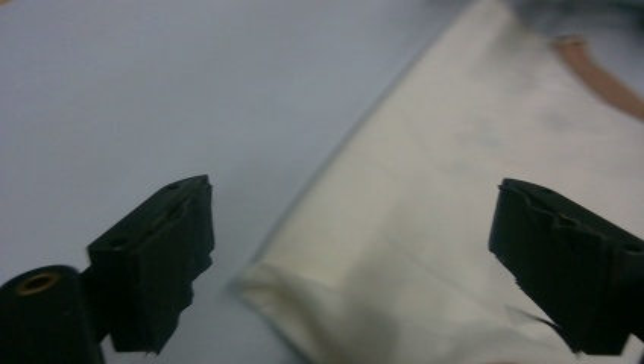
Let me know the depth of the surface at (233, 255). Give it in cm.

14.2 centimeters

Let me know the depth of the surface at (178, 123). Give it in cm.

17.8 centimeters

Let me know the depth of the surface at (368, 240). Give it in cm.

15.2 centimeters

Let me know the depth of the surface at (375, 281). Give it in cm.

14.2 centimeters

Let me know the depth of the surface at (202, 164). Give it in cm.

16.5 centimeters

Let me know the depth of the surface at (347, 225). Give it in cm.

15.5 centimeters

